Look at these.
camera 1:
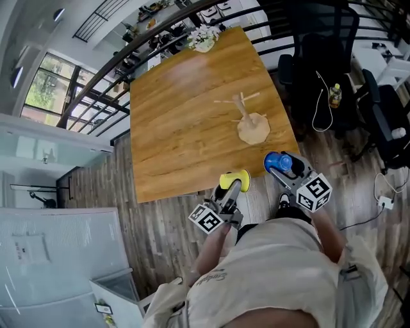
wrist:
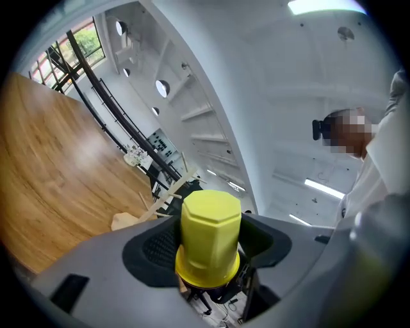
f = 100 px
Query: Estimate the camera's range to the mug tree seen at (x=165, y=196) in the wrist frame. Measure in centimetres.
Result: 30
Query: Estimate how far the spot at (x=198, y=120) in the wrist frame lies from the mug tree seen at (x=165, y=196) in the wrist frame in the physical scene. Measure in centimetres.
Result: 559
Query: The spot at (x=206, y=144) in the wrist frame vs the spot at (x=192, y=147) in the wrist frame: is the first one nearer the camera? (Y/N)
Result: Y
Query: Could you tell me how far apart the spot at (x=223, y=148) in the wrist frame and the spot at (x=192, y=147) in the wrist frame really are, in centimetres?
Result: 336
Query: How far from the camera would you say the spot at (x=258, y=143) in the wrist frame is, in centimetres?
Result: 224
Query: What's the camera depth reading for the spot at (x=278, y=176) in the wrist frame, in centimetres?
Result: 327
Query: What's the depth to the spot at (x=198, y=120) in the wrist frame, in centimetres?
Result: 521
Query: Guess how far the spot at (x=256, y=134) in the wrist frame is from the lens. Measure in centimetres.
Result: 208
